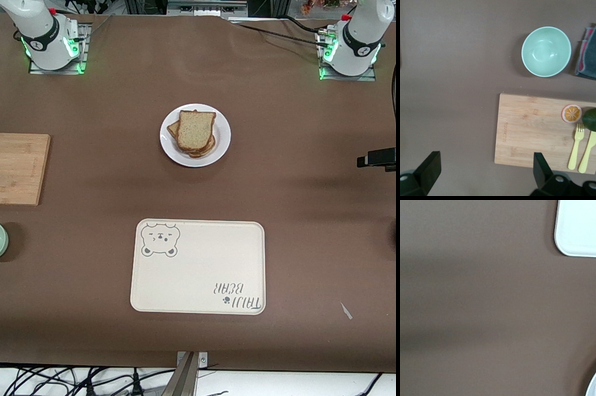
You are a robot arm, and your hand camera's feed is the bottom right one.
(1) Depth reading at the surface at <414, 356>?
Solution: Approximately 45.0 centimeters.
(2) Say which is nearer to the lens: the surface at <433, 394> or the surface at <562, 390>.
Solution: The surface at <433, 394>.
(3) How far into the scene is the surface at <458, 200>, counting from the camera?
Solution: Approximately 41.2 centimeters.
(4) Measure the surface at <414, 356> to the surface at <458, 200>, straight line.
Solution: Approximately 22.9 centimeters.
